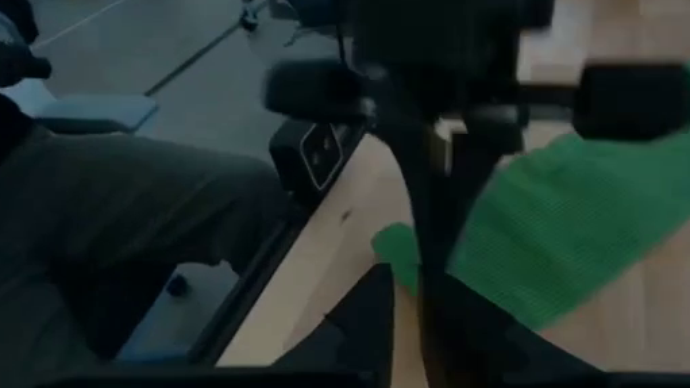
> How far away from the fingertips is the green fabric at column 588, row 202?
My estimate: 20.8 centimeters.
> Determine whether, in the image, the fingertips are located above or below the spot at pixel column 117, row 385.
In the image, the fingertips are above the spot at pixel column 117, row 385.
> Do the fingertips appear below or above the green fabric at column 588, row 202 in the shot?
The fingertips appear below the green fabric at column 588, row 202 in the shot.
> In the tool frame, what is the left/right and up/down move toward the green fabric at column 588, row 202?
The gripper should go 12.9 centimeters to the right and 3.7 centimeters down.
